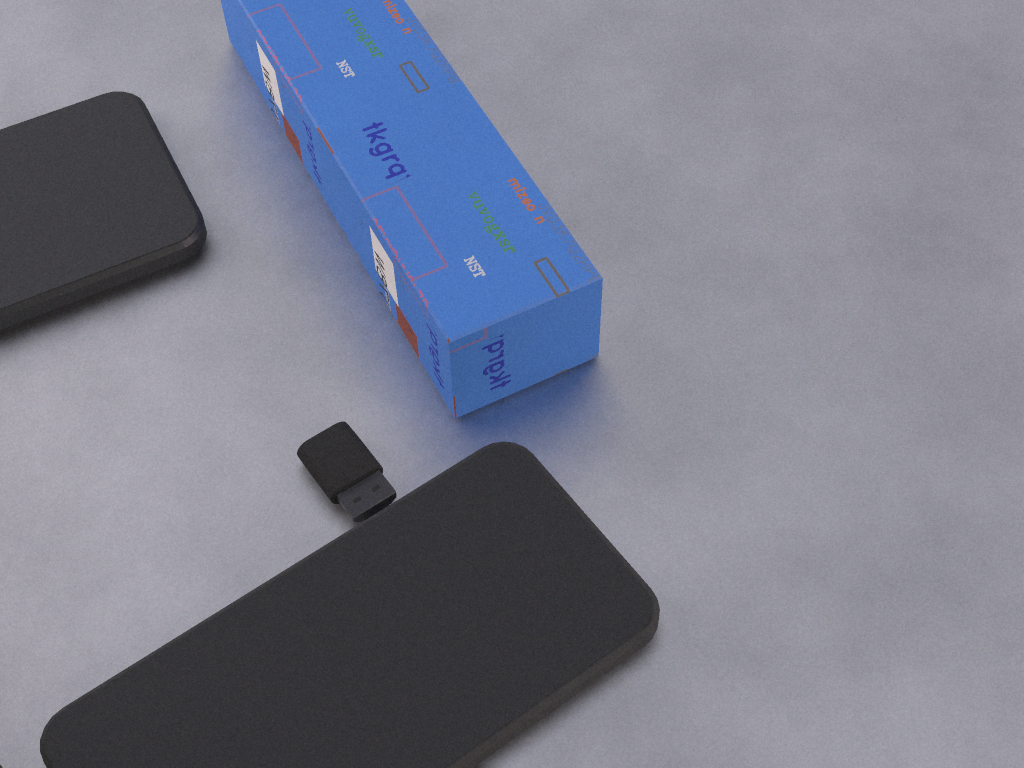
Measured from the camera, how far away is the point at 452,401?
0.417 m

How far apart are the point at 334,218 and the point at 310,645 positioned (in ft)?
0.500

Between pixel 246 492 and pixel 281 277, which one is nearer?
pixel 246 492

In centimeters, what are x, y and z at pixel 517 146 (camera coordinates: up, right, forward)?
(7.9, 0.2, 48.6)

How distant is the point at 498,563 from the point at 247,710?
0.244ft

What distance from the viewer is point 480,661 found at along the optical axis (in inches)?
14.63

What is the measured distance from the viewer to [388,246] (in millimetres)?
413

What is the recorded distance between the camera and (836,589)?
391 millimetres

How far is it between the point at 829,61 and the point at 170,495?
0.880 ft

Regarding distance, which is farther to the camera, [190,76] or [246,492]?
[190,76]

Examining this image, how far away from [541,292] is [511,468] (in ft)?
0.162

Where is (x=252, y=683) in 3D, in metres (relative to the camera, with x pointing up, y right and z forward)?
(-0.076, -0.065, 0.369)

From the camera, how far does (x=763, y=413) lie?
1.389 ft

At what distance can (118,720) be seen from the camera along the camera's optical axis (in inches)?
14.34

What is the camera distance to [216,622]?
37.9 cm

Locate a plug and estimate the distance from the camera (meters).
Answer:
(347, 471), 0.404 meters

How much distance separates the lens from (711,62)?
0.507m

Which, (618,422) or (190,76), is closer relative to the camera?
(618,422)
